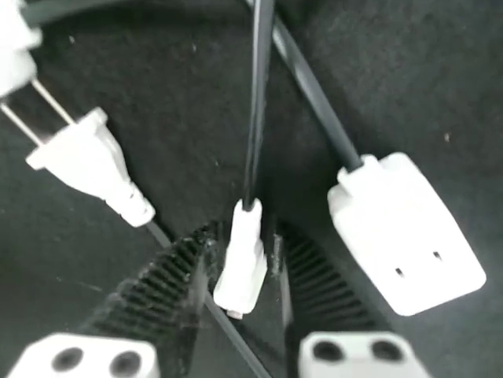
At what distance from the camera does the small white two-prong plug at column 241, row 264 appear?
12 cm.
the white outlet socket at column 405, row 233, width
3 cm.
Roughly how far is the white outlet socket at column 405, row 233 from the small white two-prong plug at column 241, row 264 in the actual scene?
5 cm.
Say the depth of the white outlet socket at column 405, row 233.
10 cm.
